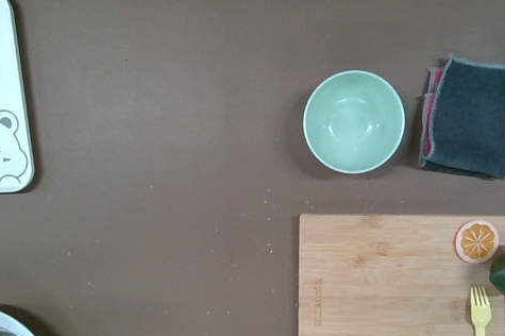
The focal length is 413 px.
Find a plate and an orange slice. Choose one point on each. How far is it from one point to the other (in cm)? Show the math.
Plate: at (6, 333), depth ≈ 58.4 cm
Orange slice: at (475, 240), depth ≈ 53.8 cm
Gap across the image ≈ 66.5 cm
Depth gap = 58.4 − 53.8 = 4.6 cm
Total distance = √(gap across the image² + depth gap²) = √(66.5² + 4.6²) = 66.7 cm
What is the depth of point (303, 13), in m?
0.526
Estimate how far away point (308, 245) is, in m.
0.553
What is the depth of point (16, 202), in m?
0.579
